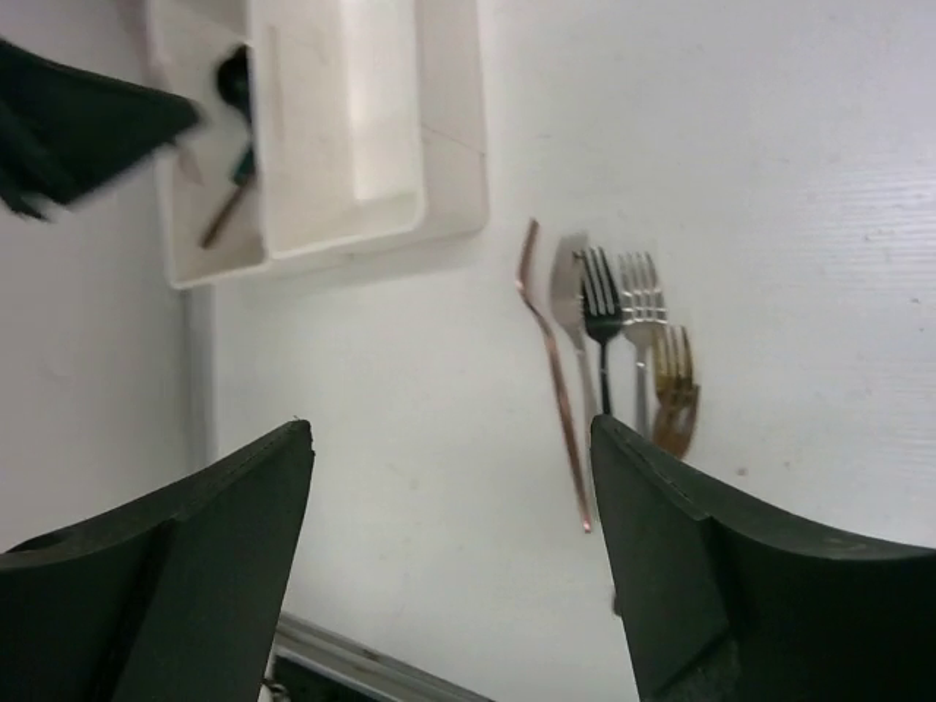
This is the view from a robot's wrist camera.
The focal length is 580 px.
How much do the fingers need to go left or right to get in line with the copper fork at x=674, y=373 (mm)? Reply in plain English. My estimate is 129 mm right.
Are my finger tips less than 100 mm off from the black fork at x=603, y=310? Answer yes or no. no
Forward gap along the approach axis between gripper tips and the copper fork at x=674, y=373 (mm)? Reply in plain English. Approx. 134 mm.
In gripper-forward terms, how far away is the silver fork at x=641, y=293 from the tips (mm)? Reply in plain English. Roughly 178 mm ahead of the tips.
